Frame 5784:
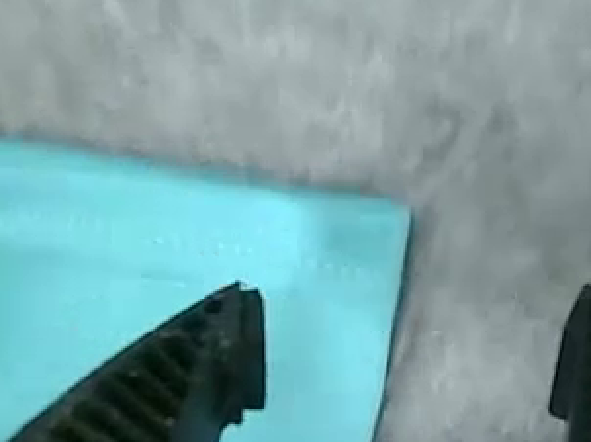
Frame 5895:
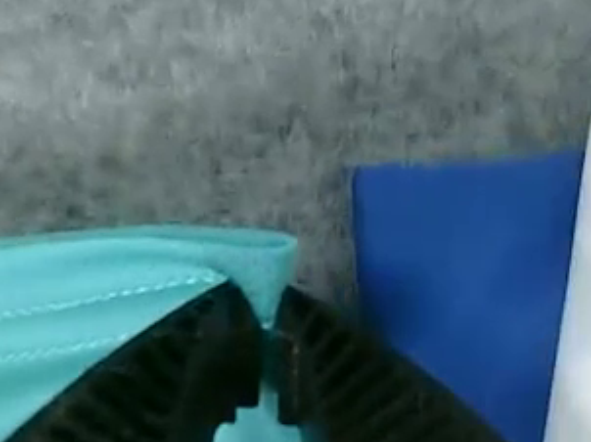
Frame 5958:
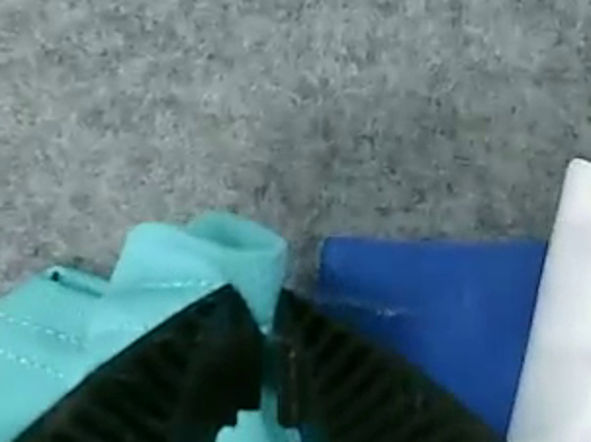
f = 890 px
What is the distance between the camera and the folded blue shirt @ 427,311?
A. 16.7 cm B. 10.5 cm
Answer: A
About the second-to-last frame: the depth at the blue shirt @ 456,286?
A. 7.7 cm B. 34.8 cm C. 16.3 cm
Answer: C
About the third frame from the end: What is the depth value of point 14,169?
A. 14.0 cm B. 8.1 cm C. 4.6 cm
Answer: A
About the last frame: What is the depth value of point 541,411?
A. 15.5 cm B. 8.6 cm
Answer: A
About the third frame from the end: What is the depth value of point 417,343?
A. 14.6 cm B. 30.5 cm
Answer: A
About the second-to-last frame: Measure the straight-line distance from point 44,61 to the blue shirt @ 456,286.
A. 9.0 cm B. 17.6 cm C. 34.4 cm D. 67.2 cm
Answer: A
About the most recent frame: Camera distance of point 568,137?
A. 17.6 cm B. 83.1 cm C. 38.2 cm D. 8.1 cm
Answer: A
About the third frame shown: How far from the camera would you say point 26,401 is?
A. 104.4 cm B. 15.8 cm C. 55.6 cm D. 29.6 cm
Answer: B
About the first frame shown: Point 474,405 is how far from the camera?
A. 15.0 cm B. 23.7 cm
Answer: A
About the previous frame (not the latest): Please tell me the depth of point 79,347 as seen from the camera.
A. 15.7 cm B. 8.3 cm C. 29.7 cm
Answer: A
